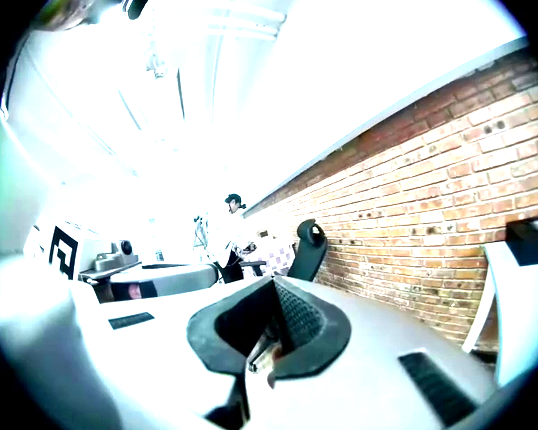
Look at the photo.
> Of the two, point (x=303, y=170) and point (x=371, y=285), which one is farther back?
point (x=303, y=170)
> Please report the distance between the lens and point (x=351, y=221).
~82.3 cm
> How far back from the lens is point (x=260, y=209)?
~245.6 cm
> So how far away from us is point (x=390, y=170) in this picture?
~52.3 cm
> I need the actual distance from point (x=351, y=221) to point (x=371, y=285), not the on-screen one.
~48.4 cm
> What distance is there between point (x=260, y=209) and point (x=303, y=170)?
~150.4 cm
